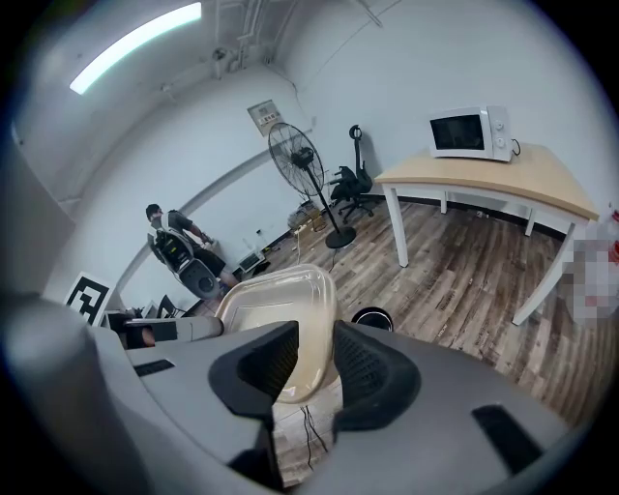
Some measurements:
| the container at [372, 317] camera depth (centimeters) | 78 |
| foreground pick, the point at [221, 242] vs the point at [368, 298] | point at [368, 298] |
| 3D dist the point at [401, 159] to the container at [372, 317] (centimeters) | 185 |
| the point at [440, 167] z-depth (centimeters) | 54 |
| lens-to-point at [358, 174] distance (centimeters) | 185 |
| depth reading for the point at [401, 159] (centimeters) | 151 |
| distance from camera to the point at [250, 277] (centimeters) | 224 |
